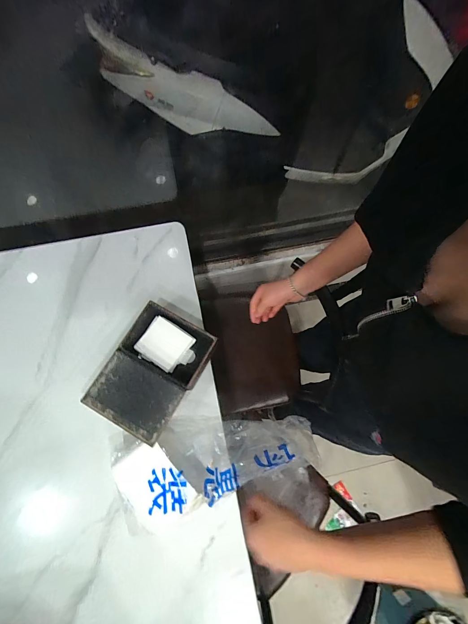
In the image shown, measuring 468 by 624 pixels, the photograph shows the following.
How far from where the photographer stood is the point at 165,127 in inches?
46.30

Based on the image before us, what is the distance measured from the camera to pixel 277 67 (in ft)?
3.338

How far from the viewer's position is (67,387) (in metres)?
0.617

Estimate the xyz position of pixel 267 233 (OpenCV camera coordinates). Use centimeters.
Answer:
(12.0, -28.2, 101.8)

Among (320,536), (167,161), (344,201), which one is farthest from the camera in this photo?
(344,201)

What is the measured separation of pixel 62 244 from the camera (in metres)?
0.691

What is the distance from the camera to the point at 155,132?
47.53 inches

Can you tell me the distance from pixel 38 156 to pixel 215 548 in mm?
1591

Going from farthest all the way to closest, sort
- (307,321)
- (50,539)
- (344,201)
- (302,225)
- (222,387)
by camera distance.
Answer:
(344,201) → (307,321) → (302,225) → (222,387) → (50,539)

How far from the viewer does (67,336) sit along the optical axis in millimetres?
648

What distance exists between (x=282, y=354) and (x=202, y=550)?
60.3 cm

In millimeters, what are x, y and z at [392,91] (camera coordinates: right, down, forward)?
(771, -1072, 1378)

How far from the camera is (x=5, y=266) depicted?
661 millimetres

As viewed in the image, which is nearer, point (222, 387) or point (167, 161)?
point (222, 387)

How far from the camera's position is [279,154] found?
132.4cm

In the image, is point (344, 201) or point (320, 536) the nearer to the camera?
point (320, 536)

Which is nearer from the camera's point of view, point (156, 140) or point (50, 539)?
point (50, 539)

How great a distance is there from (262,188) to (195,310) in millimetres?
1068

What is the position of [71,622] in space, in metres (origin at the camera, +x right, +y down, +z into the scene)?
(-0.287, 0.550, 0.503)

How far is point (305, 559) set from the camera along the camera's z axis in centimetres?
32.0

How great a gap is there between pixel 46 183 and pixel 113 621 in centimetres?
162.6

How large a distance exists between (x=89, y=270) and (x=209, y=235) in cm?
45.7

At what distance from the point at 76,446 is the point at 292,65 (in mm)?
1362
